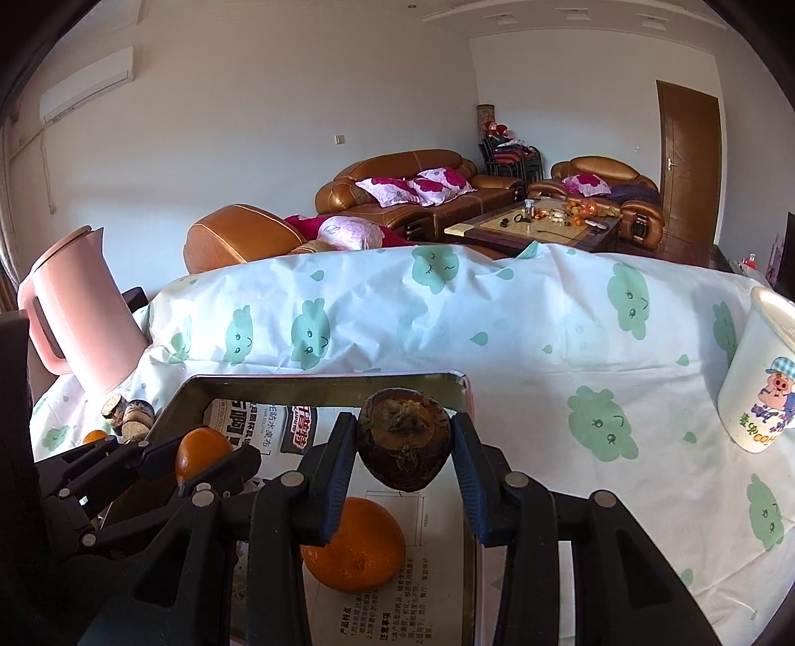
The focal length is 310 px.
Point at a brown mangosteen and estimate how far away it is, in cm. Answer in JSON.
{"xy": [404, 436], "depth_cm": 10.5}
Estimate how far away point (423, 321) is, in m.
0.248
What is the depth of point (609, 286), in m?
0.208
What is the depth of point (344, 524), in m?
0.109
